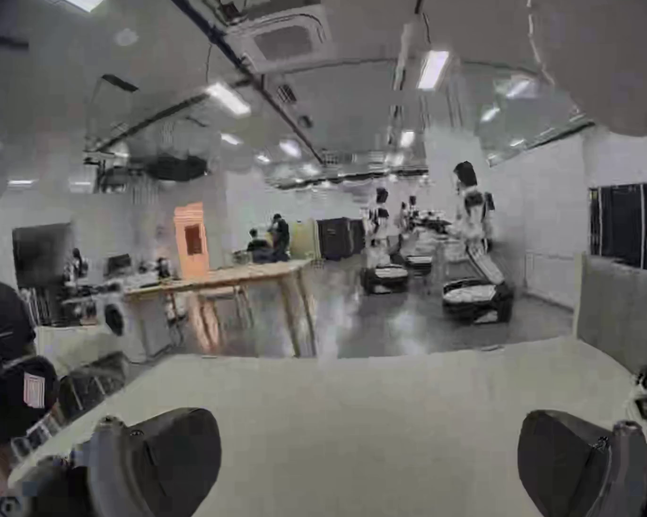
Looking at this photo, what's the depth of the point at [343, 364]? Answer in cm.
~100.5 cm

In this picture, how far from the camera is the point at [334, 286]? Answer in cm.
~496.1 cm

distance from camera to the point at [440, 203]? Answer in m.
~5.400 m

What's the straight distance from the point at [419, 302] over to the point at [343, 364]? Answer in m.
~2.456 m

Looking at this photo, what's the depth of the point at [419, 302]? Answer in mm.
~3183 mm

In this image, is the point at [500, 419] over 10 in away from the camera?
yes

